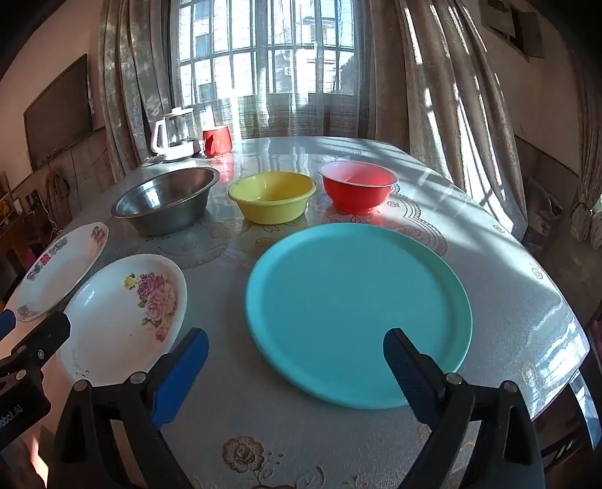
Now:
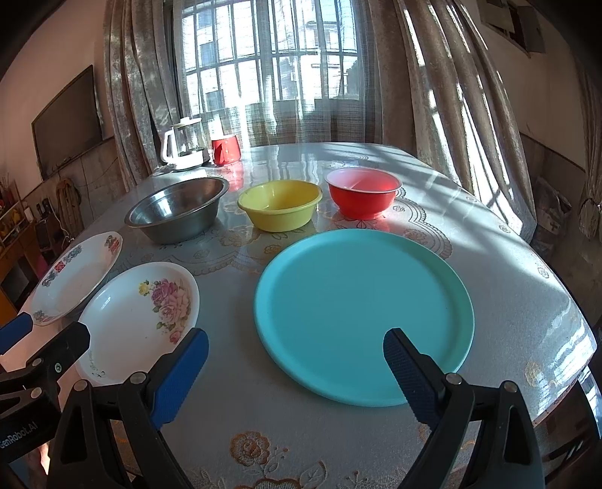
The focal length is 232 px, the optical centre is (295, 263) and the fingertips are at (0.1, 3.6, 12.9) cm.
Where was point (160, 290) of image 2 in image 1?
[146, 284]
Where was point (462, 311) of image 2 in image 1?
[459, 309]
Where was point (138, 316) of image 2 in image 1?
[122, 311]
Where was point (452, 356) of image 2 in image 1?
[450, 355]
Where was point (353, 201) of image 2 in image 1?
[348, 194]
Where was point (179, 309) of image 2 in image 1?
[165, 304]
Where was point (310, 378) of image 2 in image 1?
[305, 380]
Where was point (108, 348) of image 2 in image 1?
[92, 345]
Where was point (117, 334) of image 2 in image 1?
[101, 331]
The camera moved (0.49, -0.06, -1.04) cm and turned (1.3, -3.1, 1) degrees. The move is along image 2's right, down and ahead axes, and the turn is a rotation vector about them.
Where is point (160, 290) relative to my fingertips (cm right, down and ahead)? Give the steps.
In image 1: (146, 284)
Lens distortion: too large to triangulate
Depth ≈ 21.8 cm
Right of the camera ≈ -14.6 cm
Down from the camera ≈ 3.0 cm
Offset = (right, down, depth) - fingertips = (-14.6, 3.0, 21.8) - (0.1, 3.6, 12.9) = (-14.7, -0.6, 8.9) cm
Between the fingers? no
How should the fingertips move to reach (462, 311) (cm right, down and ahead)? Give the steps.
In image 1: (459, 309)
Lens distortion: significant, but it mostly cancels in the depth
Corrected for the turn = (459, 309) rotated by (-1.3, 3.1, -1) degrees = (480, 313)
Shift in x = 480 - 462 = 18 px
Pixels from centre = 480 - 295 = 185 px
Depth = (focal length · move right - pixels from centre · move ahead) / shift = (232 · 0.49 - 185 · (-1.04)) / 18 = (113.68 - (-192.4)) / 18 = 306.08 / 18 = 17.0 cm
Right of the camera ≈ 15.3 cm
Down from the camera ≈ 4.4 cm
Offset = (right, down, depth) - fingertips = (15.3, 4.4, 17.0) - (0.1, 3.6, 12.9) = (15.2, 0.8, 4.1) cm
Between the fingers? no
